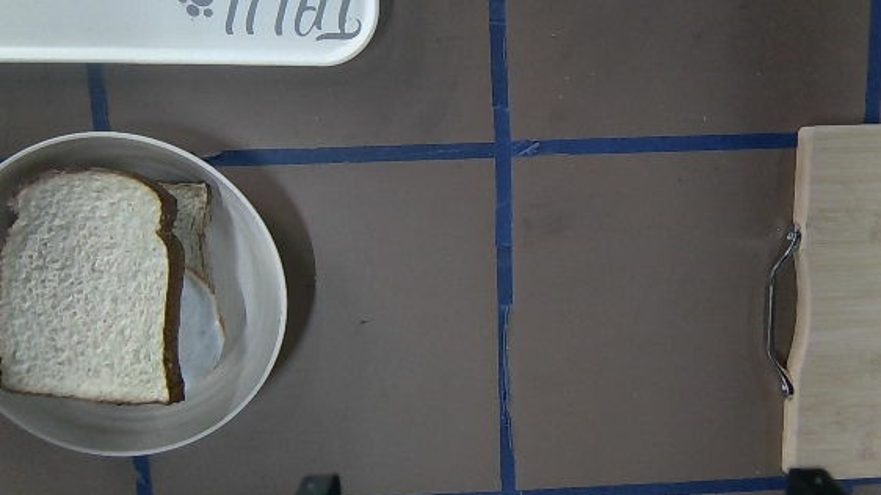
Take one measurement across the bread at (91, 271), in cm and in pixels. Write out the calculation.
Actual span: about 13.5 cm
Opposite edges: (90, 398), (93, 169)
Span in pixels = sqrt((93 - 90)^2 + (398 - 169)^2) = 229 px
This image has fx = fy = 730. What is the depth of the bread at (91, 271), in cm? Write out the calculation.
Depth = focal length * actual span / span in pixels = 730 * 13.5 / 229 = 43.0 cm
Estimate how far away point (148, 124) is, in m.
0.446
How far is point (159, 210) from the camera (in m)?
0.419
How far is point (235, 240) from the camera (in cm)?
45.4
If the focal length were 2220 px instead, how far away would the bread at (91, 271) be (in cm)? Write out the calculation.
Depth = focal length * actual span / span in pixels = 2220 * 13.5 / 229 = 130.9 cm
